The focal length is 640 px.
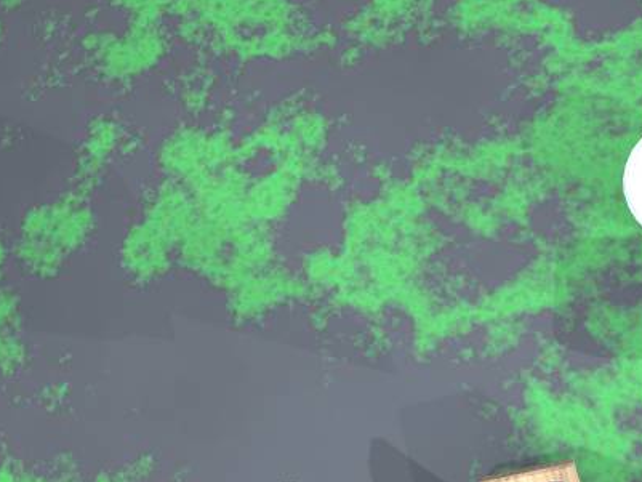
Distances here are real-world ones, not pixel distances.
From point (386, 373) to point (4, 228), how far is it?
179mm

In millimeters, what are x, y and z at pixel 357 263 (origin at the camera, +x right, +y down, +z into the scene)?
(14, 8, 234)

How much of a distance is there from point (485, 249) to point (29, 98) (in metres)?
0.22

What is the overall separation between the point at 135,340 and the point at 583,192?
0.17 m

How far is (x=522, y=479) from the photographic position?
0.17m

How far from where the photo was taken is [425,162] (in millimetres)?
237

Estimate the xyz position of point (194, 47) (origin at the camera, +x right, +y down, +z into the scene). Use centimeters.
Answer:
(-5.5, -8.5, 28.5)

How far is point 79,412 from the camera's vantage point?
25.2 cm

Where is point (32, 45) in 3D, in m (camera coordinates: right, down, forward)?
(-0.135, -0.092, 0.314)

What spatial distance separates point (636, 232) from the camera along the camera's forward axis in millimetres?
207

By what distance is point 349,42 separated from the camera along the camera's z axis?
26.2cm

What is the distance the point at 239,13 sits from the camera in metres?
0.28

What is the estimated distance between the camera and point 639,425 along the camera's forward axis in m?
0.19

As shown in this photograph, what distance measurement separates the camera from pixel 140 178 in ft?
0.90

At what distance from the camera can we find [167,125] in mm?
278
